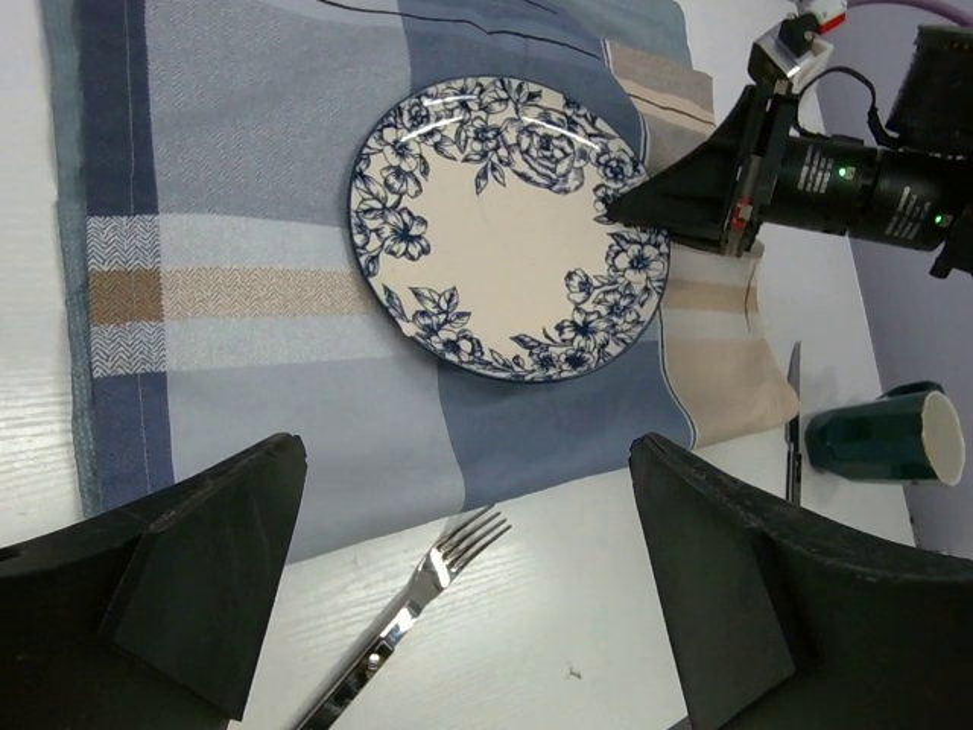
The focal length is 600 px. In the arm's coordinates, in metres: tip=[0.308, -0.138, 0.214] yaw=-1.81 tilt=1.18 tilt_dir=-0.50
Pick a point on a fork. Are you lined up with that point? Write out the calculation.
Fork: pixel (453, 551)
Going straight down, the gripper lands at: (282, 475)
Error right in the image: about 0.107 m
Error up in the image: about -0.044 m
Image right, in the arm's axes = (cos(yaw), sin(yaw)) = (cos(-1.81), sin(-1.81)) = (-0.237, -0.972)
Image up, in the arm's axes = (-sin(yaw), cos(yaw)) = (0.972, -0.237)
Move = error right * image right + error up * image up = 0.107 * (-0.237, -0.972) + (-0.044) * (0.972, -0.237) = (-0.068, -0.094) m
Goal = tip + move = (0.308, -0.138) + (-0.068, -0.094) = (0.240, -0.232) m
Distance to move = sqrt((-0.068)^2 + (-0.094)^2) = 0.116 m
Lined up (within 0.02 m)? 0.116 >= 0.02, so no
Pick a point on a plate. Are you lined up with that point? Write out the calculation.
Plate: pixel (488, 247)
Going straight down, the gripper lands at: (282, 475)
Error right in the image: about 0.116 m
Error up in the image: about 0.149 m
Image right, in the arm's axes = (cos(yaw), sin(yaw)) = (cos(-1.81), sin(-1.81)) = (-0.237, -0.972)
Image up, in the arm's axes = (-sin(yaw), cos(yaw)) = (0.972, -0.237)
Move = error right * image right + error up * image up = 0.116 * (-0.237, -0.972) + 0.149 * (0.972, -0.237) = (0.117, -0.148) m
Goal = tip + move = (0.308, -0.138) + (0.117, -0.148) = (0.425, -0.286) m
Distance to move = sqrt(0.117^2 + (-0.148)^2) = 0.189 m
Lined up (within 0.02 m)? 0.189 >= 0.02, so no
